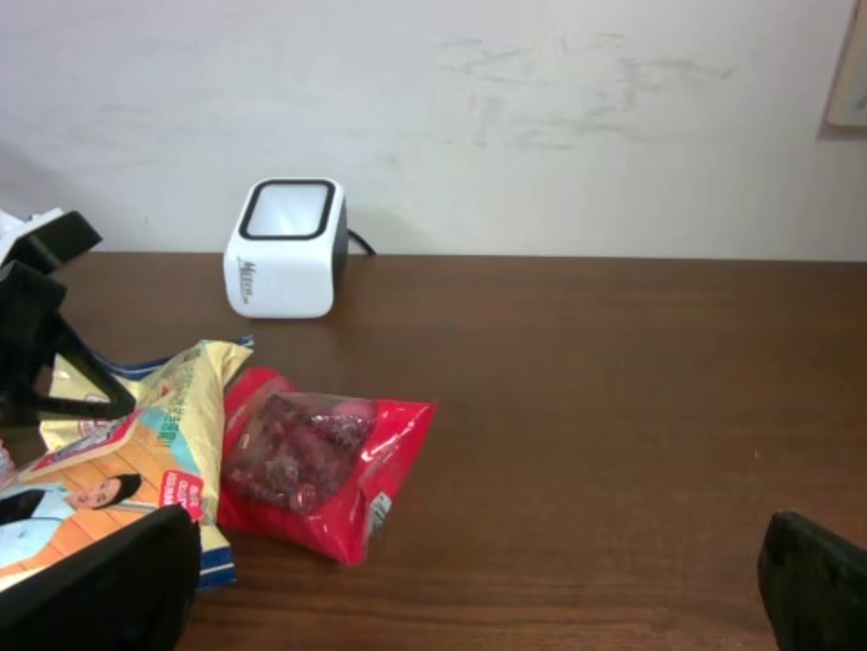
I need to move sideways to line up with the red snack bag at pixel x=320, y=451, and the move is 81 mm left.
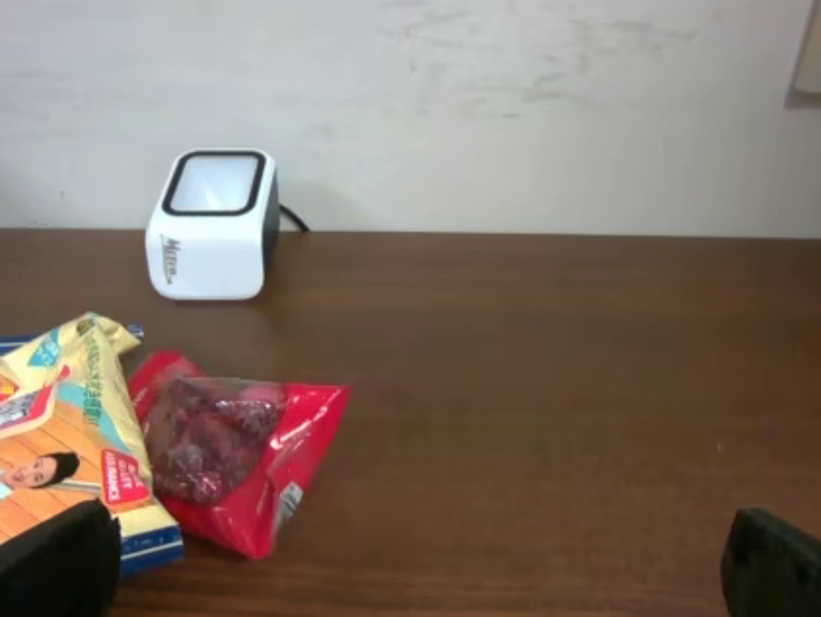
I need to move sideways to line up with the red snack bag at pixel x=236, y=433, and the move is 88 mm left.
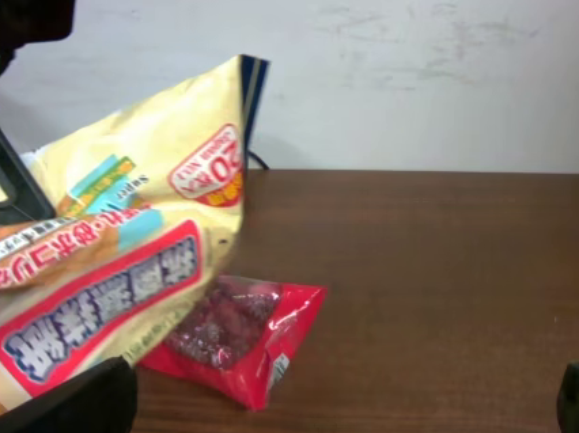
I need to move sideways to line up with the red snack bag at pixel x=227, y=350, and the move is 76 mm left.
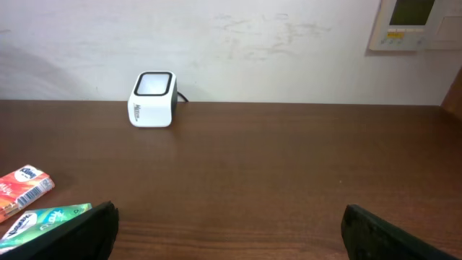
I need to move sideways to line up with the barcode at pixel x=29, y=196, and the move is 267 mm left.
